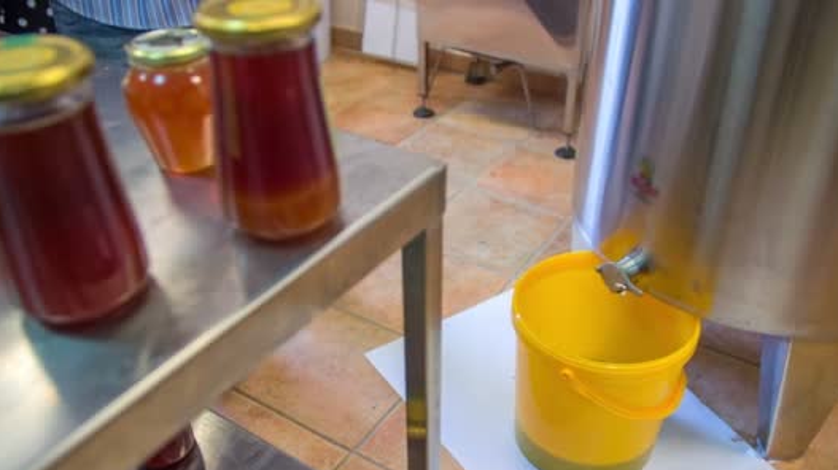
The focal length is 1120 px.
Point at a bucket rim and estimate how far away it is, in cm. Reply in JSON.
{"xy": [587, 361], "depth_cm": 139.8}
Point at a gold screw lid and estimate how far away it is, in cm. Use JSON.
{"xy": [167, 48], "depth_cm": 94.8}
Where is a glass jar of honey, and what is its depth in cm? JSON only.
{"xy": [172, 97], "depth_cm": 95.1}
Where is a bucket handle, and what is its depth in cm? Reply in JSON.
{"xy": [625, 408], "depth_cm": 142.0}
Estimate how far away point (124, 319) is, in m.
0.87
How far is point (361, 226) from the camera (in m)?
0.94
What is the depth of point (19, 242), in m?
0.83
